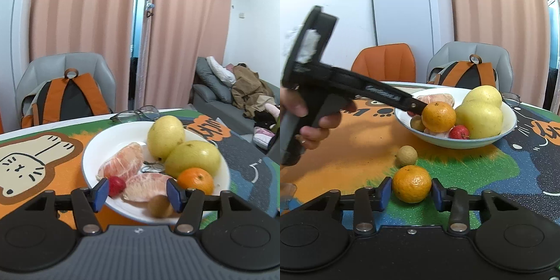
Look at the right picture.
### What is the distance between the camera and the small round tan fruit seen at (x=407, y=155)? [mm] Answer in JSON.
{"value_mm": 190}

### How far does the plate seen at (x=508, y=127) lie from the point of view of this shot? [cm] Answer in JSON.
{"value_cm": 20.6}

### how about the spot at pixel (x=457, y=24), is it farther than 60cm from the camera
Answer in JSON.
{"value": true}

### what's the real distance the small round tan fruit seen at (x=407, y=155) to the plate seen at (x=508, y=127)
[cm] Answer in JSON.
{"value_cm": 14.9}

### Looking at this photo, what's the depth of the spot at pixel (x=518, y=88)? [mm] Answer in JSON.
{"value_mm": 1210}

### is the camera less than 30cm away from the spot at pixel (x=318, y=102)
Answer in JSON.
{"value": true}

